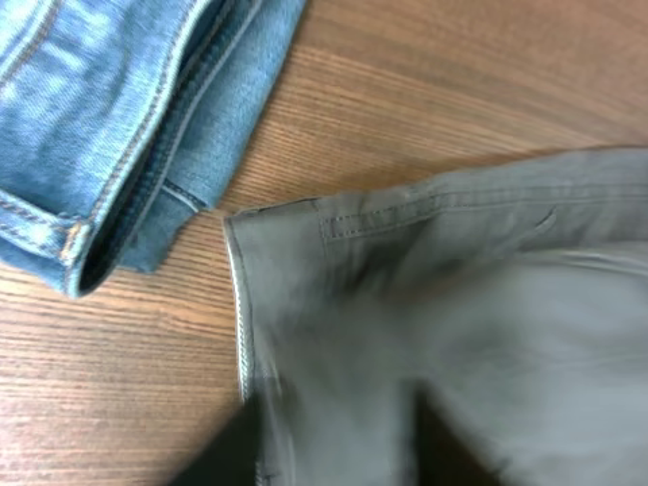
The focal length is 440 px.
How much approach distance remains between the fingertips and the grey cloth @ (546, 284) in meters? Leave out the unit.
0.136

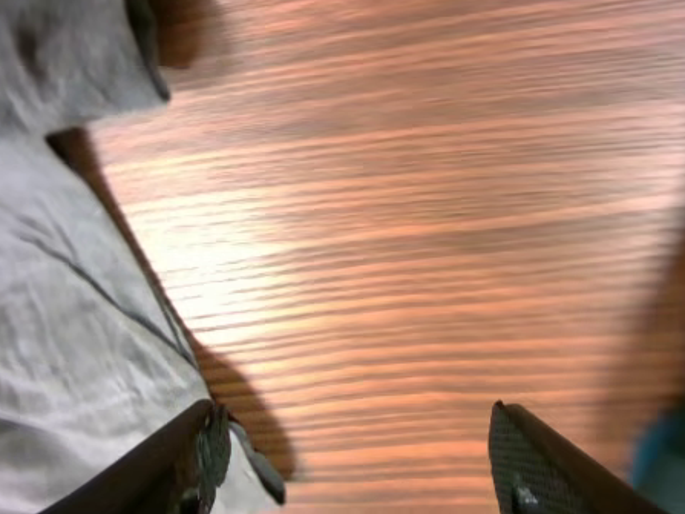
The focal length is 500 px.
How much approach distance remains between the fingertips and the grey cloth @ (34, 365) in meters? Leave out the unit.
0.085

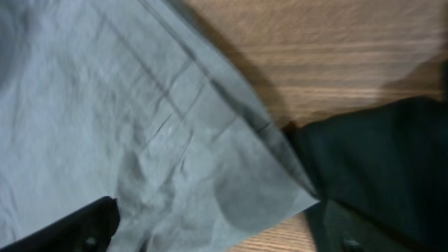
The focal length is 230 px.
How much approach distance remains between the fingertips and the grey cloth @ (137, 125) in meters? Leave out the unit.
0.087

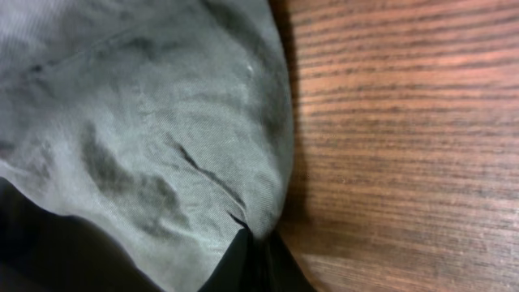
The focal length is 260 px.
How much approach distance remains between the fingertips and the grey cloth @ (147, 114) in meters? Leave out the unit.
0.026

